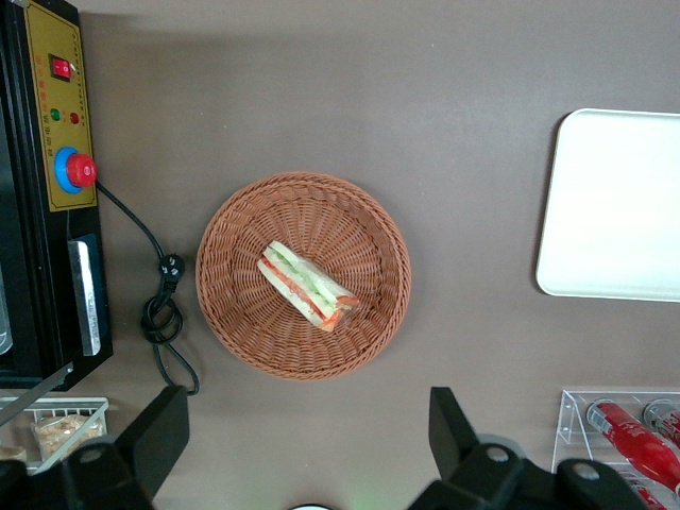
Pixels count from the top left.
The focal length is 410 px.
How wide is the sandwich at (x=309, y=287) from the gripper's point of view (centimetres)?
5.6 centimetres
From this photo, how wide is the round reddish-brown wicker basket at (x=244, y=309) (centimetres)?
29.0 centimetres
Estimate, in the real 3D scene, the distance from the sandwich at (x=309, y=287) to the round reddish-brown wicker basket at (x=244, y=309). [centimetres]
14.7 centimetres
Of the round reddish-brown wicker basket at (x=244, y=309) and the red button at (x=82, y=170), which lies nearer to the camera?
the red button
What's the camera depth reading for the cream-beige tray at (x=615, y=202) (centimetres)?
58.9 centimetres
